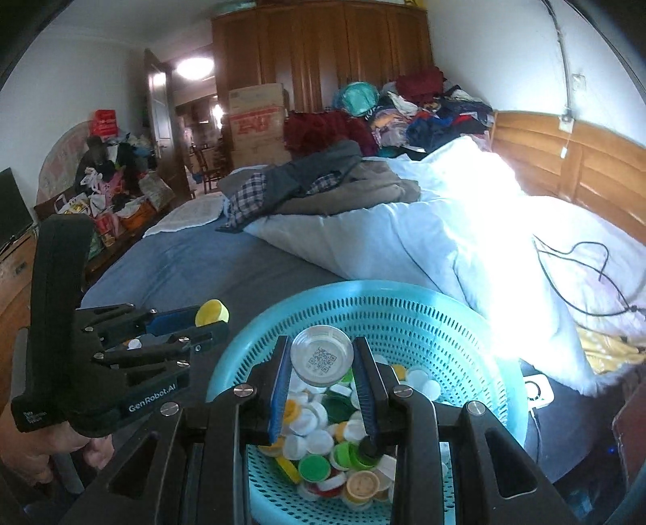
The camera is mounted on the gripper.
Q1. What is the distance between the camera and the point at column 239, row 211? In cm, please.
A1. 85.9 cm

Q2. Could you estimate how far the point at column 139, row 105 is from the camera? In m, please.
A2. 1.571 m

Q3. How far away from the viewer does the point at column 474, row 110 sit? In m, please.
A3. 1.093 m

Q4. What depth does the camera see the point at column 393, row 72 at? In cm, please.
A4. 156.8 cm

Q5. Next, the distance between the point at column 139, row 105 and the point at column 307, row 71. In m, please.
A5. 1.734 m

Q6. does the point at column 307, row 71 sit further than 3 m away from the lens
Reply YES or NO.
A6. NO

